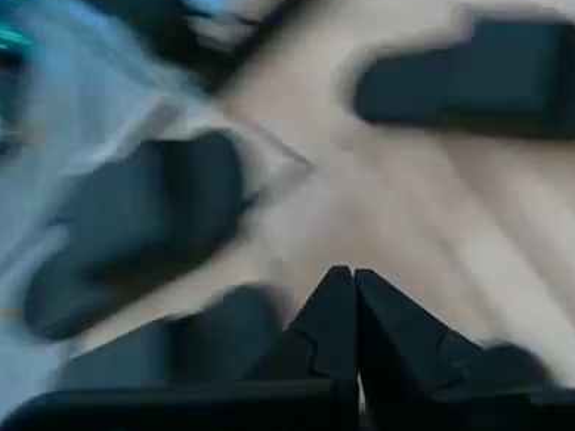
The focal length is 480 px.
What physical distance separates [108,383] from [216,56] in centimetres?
51.7

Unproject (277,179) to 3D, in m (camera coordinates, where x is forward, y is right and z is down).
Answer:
(0.523, -0.010, -0.040)

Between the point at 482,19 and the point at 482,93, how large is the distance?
0.060m

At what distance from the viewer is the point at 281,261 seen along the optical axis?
482 millimetres

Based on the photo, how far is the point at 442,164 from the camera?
0.397 m

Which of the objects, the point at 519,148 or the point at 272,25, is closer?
the point at 519,148

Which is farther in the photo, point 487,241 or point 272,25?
point 272,25

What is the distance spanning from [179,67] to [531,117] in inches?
17.80

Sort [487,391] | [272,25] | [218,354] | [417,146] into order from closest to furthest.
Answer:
[487,391]
[218,354]
[417,146]
[272,25]

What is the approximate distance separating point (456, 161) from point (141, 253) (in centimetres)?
25.6

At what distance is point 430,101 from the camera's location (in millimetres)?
392

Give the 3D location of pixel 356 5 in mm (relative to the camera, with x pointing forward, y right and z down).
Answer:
(530, 79, -238)

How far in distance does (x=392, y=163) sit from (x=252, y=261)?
0.595ft

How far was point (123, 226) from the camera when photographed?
0.331 metres

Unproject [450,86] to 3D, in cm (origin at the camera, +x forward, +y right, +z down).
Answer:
(35.3, 12.3, -9.8)

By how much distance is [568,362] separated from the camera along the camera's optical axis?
0.971 feet

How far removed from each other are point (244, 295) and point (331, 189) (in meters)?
0.227

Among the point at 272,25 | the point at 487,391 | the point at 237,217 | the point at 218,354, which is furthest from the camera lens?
the point at 272,25

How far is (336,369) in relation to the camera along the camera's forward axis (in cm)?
6.2

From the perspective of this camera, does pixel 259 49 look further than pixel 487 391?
Yes

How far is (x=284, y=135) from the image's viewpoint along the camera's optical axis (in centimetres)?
53.8

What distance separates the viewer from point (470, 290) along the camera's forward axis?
0.351 meters

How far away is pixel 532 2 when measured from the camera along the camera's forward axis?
0.388 metres
